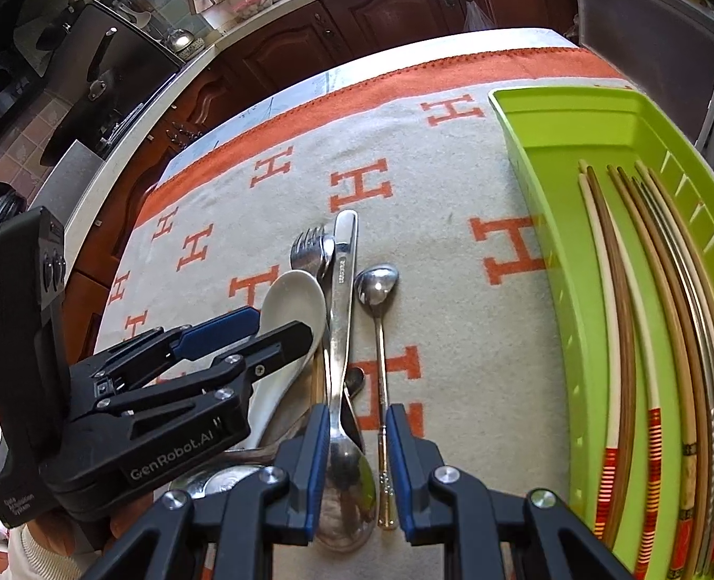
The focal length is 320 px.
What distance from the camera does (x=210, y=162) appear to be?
375 mm

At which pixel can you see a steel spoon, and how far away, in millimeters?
(348, 472), 120 millimeters

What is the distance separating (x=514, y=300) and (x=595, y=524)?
0.371ft

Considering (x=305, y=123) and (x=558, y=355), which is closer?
(x=558, y=355)

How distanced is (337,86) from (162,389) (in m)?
0.382

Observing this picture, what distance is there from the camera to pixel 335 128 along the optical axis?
282 millimetres

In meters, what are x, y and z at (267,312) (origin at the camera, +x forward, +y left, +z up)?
(0.184, 0.053, -0.013)

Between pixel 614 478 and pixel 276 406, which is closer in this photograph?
pixel 614 478

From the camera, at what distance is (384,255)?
0.618 feet

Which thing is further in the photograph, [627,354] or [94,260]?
[94,260]

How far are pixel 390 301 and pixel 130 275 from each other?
1.168 ft

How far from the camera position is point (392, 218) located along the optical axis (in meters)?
0.199

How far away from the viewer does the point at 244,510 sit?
57 millimetres

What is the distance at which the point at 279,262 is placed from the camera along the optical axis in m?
0.223

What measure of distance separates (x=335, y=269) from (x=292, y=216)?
76 millimetres

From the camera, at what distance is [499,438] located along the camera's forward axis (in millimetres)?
119

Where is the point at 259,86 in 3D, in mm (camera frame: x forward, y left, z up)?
(882, 315, 687)

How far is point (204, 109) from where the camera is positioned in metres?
0.700

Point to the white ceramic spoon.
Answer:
[298,296]
